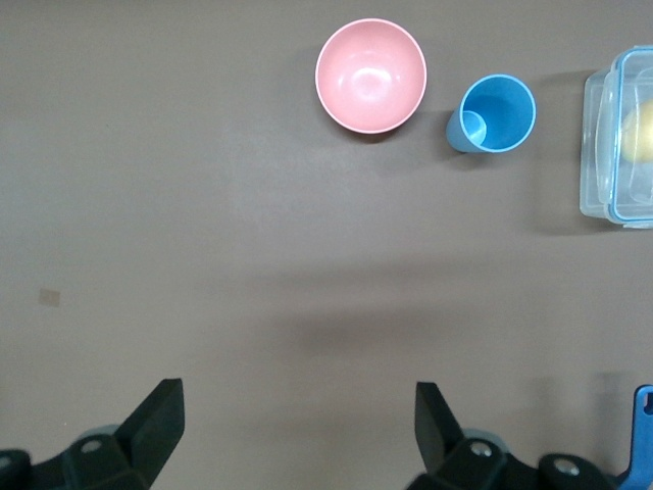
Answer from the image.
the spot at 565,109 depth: 536 millimetres
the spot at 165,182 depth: 551 millimetres
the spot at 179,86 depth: 540 millimetres
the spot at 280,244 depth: 557 millimetres
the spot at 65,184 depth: 553 millimetres
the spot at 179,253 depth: 560 millimetres
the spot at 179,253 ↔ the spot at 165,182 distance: 102 millimetres
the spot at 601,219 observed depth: 549 millimetres
